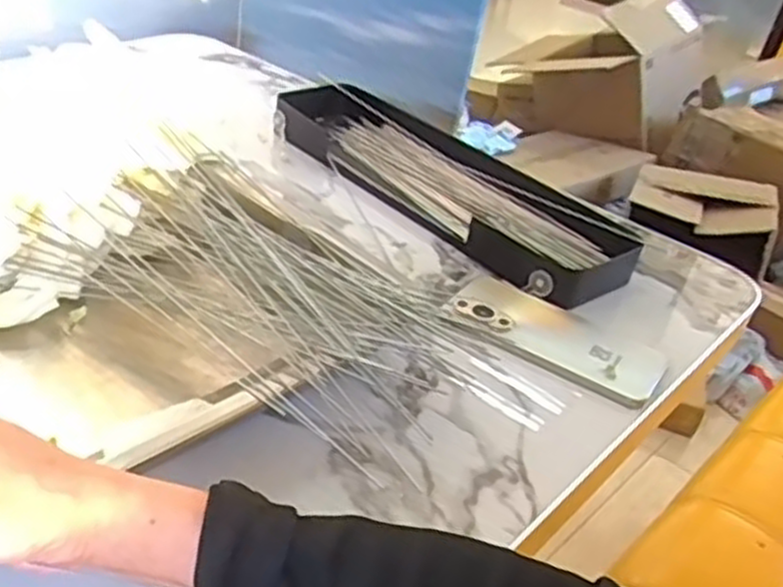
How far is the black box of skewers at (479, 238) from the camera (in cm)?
75.8
